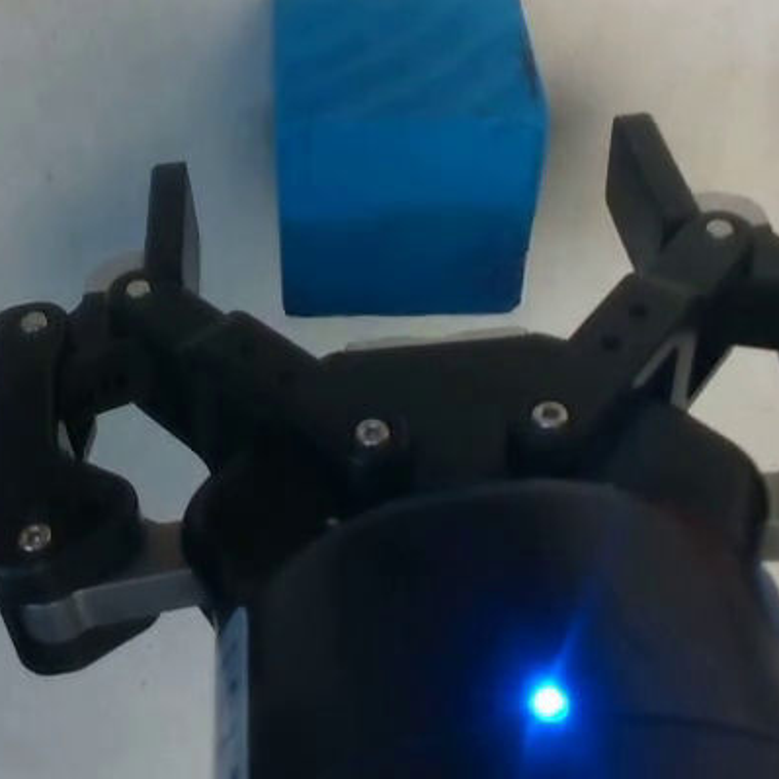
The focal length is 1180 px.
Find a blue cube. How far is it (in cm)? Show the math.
Pixel: (412, 110)
Edge pixels: (277, 148), (545, 142)
Size in the image = √((545 − 277)² + (148 − 142)²) = 268 px
True size ≈ 4.8 cm
Distance = focal length × true size / size in the image = 1180 × 4.8 / 268 = 21.1 cm
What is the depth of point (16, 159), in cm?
28.1
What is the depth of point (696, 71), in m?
0.259
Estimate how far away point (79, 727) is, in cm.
49.6
